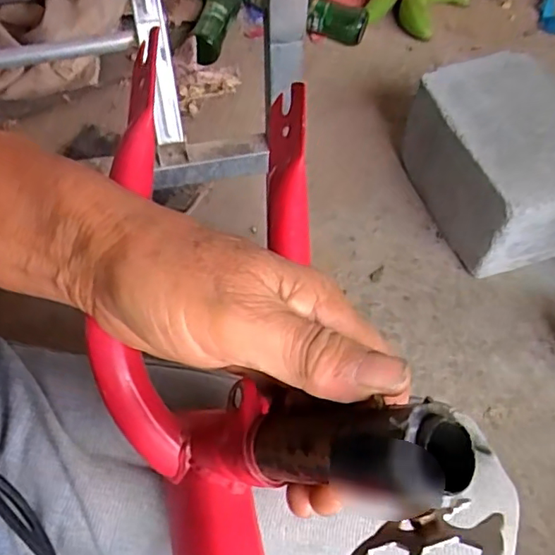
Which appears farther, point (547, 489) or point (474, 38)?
point (474, 38)

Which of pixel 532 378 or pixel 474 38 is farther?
pixel 474 38

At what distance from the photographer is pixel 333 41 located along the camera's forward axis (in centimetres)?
115.4

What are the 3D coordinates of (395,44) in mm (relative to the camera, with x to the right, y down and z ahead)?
(233, -461, 1142)

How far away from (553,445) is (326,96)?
71.1 cm

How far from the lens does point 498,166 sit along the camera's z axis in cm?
78.2

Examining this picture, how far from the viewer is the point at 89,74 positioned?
1.090 meters

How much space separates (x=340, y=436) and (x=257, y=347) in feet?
0.139

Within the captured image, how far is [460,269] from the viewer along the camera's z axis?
92.6 cm

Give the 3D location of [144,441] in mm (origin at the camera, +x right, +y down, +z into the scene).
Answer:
(-67, 82, 272)

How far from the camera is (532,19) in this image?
3.966ft

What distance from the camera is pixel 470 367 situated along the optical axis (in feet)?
2.739

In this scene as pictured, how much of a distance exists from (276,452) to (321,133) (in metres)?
0.899

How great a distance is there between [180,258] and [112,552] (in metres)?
0.207

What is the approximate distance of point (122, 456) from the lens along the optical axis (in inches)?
12.37

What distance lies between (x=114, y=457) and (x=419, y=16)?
1069mm

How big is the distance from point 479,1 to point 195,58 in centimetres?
57.6

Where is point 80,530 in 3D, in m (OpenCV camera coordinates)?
(-0.112, 0.144, 0.306)

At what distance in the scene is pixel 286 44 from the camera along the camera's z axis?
488 millimetres

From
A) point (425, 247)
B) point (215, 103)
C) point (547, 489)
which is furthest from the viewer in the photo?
point (215, 103)

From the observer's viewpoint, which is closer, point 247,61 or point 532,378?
point 532,378

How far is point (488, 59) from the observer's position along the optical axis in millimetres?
879

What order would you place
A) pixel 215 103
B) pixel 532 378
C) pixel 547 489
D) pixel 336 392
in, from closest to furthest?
1. pixel 336 392
2. pixel 547 489
3. pixel 532 378
4. pixel 215 103
